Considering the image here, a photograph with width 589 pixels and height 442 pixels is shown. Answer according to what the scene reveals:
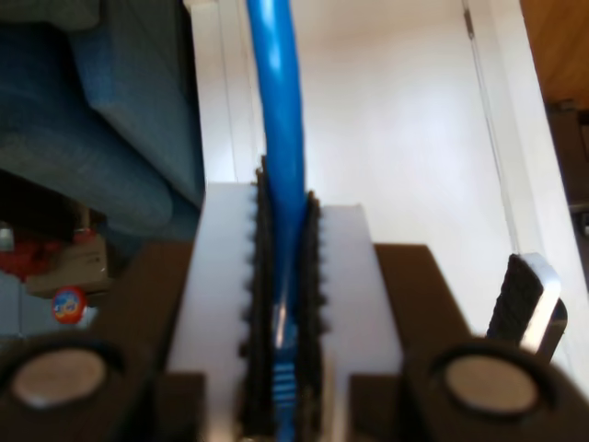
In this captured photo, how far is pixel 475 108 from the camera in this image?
1.679 meters

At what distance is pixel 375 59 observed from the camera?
174.3 cm

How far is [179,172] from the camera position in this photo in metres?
1.497

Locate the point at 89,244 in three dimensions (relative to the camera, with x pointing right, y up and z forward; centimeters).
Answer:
(-119.7, -14.4, 319.1)

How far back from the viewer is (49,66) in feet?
3.356

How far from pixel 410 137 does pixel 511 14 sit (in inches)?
19.64

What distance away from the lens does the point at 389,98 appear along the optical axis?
1712 millimetres

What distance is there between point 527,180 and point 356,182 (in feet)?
1.602

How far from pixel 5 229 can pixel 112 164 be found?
194.3cm

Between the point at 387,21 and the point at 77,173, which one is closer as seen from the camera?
the point at 77,173

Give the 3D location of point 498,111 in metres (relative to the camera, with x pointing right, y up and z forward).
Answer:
(0.583, 0.317, 1.670)

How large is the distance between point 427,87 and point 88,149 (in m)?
1.030

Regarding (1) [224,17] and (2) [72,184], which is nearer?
(2) [72,184]

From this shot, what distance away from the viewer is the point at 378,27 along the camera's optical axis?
5.794ft

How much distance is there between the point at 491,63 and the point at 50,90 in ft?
4.134

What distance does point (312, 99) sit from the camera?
173.1 centimetres

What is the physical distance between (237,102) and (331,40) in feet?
1.169

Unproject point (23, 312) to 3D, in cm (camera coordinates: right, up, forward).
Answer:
(-159.7, -53.8, 324.8)

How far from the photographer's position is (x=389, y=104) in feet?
5.603

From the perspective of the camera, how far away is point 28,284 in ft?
10.386

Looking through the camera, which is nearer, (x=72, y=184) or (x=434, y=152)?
(x=72, y=184)
